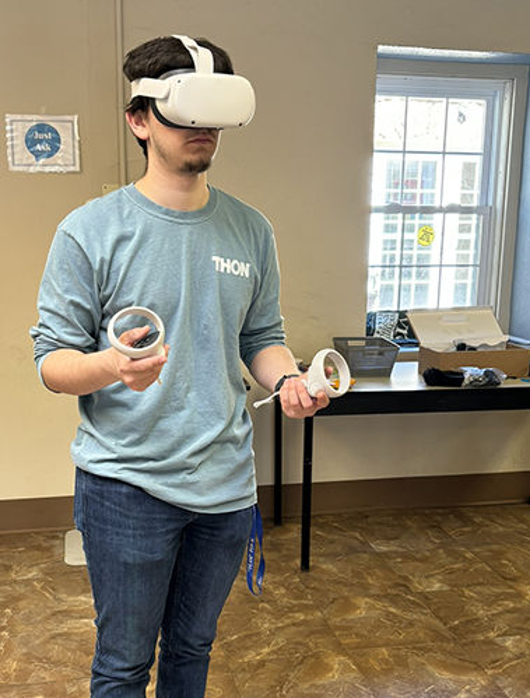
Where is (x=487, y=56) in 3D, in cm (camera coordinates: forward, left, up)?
(397, -101, 132)

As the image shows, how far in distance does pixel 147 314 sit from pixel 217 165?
242cm

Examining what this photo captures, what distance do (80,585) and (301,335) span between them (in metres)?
1.46

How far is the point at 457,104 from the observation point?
166 inches

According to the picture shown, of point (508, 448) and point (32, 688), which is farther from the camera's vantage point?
point (508, 448)

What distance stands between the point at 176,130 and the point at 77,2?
220cm

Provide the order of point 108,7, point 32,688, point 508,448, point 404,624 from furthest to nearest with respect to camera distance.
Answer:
point 508,448 → point 108,7 → point 404,624 → point 32,688

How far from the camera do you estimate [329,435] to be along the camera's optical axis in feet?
13.1

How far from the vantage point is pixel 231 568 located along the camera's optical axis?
71.1 inches

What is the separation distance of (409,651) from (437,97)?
2.64 m

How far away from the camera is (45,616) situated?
2.95 m

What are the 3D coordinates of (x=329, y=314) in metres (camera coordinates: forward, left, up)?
(3.89, -0.29, 0.16)

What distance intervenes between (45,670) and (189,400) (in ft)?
4.69

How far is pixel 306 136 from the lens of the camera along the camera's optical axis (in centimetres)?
375

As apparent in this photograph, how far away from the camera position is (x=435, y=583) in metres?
3.28

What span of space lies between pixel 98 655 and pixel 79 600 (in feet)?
4.67

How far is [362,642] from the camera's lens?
9.23 feet

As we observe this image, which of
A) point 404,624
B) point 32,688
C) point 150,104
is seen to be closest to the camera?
point 150,104

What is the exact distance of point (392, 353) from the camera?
3674 millimetres

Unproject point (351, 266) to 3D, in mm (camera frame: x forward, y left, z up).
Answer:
(3882, -390, 370)

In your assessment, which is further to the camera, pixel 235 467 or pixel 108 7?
pixel 108 7

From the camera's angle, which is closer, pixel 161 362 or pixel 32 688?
pixel 161 362

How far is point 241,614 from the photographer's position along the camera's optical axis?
2.99 m
